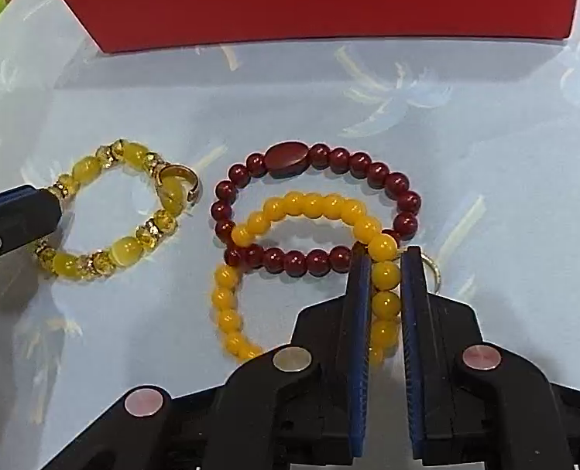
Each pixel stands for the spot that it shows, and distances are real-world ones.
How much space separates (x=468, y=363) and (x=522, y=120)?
0.107m

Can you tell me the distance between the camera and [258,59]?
0.665ft

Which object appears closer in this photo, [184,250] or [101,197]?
[184,250]

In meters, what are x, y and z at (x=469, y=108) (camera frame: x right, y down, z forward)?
(0.064, -0.044, 0.158)

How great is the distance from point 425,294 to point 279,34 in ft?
0.471

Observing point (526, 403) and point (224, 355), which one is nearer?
point (526, 403)

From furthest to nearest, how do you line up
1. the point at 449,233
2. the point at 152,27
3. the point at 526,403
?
the point at 152,27 > the point at 449,233 > the point at 526,403

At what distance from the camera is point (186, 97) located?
208mm

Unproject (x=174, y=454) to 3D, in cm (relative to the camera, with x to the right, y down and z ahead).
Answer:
(-2.1, 3.7, 7.4)

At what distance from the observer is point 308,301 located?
0.495 feet

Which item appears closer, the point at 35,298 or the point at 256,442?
the point at 256,442

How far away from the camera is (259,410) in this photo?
2.89 inches

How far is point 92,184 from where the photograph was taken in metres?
0.206

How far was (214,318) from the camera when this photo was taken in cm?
16.0

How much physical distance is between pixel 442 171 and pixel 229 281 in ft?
0.262

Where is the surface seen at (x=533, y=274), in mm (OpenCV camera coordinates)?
(71, 14, 129)

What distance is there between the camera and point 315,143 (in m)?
0.174

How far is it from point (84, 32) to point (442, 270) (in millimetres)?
259

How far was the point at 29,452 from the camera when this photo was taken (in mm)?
162

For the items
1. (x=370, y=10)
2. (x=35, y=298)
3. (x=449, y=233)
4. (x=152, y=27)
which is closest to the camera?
(x=449, y=233)

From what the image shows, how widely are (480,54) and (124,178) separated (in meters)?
0.157

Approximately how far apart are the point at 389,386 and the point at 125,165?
14.3 cm

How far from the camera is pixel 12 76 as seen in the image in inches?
11.08
